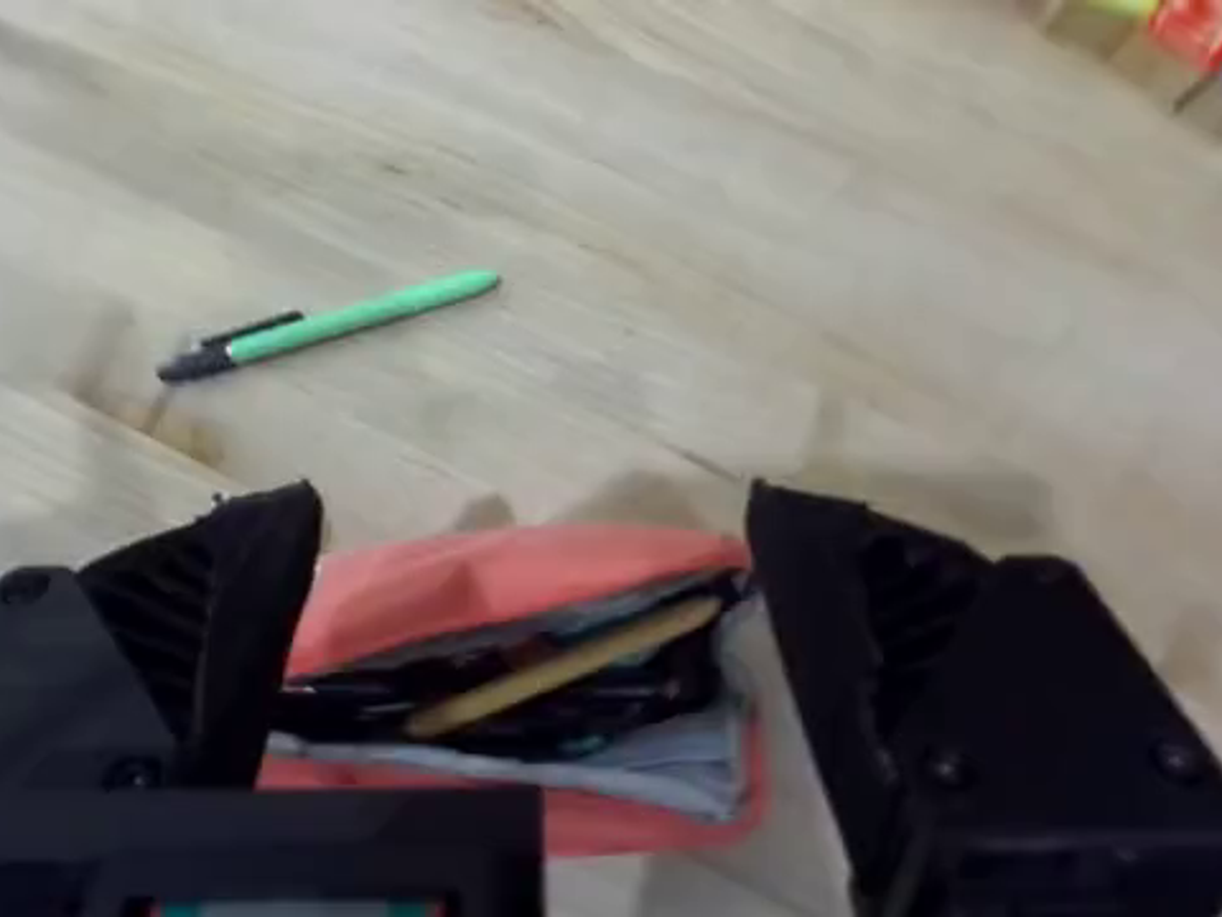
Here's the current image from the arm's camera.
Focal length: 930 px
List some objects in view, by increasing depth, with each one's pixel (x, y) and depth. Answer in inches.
- wooden pencil: [660, 627], 12.4 in
- green pen: [286, 332], 14.9 in

